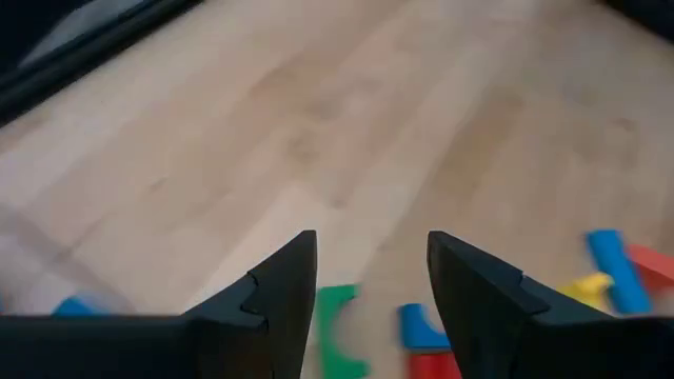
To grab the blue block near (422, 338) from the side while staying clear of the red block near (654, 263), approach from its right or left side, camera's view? left
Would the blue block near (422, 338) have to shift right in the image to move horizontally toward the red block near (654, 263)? yes
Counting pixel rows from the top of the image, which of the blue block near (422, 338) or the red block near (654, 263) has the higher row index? the blue block
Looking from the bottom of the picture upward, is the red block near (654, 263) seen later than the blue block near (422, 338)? yes
